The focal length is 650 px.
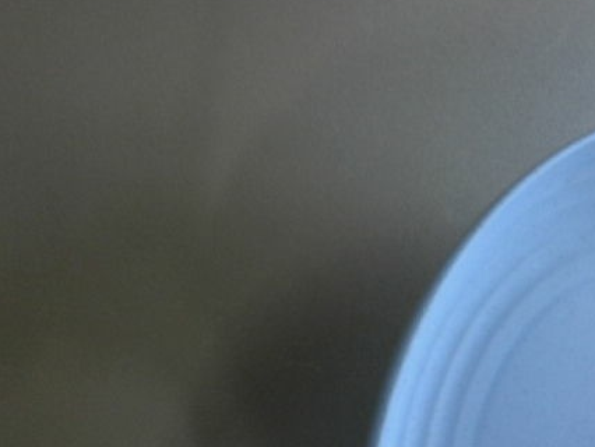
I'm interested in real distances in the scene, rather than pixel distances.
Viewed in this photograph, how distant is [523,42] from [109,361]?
7.29 inches

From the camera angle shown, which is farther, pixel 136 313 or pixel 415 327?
pixel 136 313

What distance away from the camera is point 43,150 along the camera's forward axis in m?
0.193

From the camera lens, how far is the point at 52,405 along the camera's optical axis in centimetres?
19.2

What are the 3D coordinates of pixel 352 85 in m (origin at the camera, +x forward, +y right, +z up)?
(0.222, 0.019, 0.047)

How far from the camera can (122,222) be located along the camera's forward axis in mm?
199

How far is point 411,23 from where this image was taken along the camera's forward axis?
0.230 meters

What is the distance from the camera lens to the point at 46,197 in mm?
193

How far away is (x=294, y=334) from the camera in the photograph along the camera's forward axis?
8.42 inches

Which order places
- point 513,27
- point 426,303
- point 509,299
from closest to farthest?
point 426,303, point 509,299, point 513,27

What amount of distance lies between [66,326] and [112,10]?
0.097 meters

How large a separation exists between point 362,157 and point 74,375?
114 mm

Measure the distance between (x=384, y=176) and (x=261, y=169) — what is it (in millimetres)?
44

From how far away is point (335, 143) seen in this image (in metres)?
0.220

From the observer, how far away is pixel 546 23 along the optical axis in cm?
24.6

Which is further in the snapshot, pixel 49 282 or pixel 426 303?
pixel 49 282

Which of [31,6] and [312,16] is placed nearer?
[31,6]

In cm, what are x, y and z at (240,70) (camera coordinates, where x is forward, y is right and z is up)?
(21.1, -1.8, 5.0)

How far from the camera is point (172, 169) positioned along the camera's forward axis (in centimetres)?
20.4

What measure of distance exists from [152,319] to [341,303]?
2.43 inches

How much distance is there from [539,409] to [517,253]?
4.8 centimetres

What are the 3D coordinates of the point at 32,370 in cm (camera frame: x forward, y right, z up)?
(19.1, -7.6, -4.3)

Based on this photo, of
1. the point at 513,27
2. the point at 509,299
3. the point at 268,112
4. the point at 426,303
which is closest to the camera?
the point at 426,303
